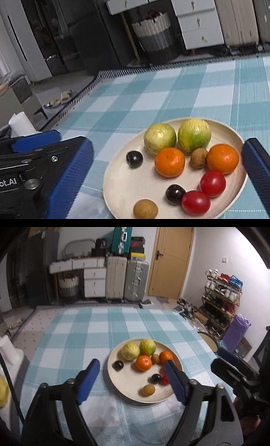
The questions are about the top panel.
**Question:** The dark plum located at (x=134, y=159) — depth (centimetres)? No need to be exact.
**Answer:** roughly 32 cm

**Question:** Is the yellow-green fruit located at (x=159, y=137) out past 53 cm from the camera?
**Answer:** no

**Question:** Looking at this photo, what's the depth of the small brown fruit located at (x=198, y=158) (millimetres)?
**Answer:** roughly 264 mm

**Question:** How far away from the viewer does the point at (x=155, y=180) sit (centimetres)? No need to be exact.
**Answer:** roughly 29 cm

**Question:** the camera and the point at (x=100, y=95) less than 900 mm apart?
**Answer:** yes

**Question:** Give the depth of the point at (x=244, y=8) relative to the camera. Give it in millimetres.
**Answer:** roughly 1418 mm

